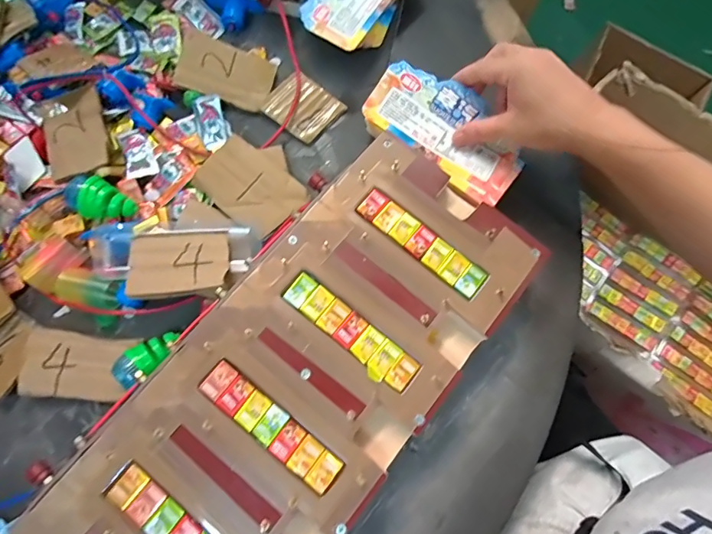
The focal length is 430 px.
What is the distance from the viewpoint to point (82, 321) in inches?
14.94

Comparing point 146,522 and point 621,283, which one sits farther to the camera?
point 621,283

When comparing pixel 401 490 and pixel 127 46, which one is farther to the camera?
pixel 127 46

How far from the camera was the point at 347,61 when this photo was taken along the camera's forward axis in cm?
46.2

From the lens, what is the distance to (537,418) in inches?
15.40

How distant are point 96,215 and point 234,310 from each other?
17.7 cm

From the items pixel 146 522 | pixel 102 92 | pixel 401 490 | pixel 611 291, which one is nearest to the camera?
pixel 146 522

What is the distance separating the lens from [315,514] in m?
0.296

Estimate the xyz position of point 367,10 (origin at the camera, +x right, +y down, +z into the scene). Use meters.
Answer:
(0.012, -0.270, 0.449)

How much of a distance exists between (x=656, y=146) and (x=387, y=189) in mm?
210

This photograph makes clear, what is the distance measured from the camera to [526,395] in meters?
0.391

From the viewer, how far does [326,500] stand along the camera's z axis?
300mm

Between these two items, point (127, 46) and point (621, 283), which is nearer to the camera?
point (127, 46)

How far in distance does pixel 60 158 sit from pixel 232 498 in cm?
33.8

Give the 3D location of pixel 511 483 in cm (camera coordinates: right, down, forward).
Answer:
(13.9, 19.4, 38.2)

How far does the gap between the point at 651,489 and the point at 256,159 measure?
401mm

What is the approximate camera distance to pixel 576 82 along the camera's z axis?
1.147 ft

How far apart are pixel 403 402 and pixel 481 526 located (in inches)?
5.96

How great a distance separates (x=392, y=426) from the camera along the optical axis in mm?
324

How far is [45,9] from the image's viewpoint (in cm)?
45.2

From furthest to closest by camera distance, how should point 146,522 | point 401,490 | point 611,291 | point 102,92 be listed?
point 611,291
point 102,92
point 401,490
point 146,522

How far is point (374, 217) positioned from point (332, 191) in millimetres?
43

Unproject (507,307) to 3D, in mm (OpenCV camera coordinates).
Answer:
(124, 33, 349)
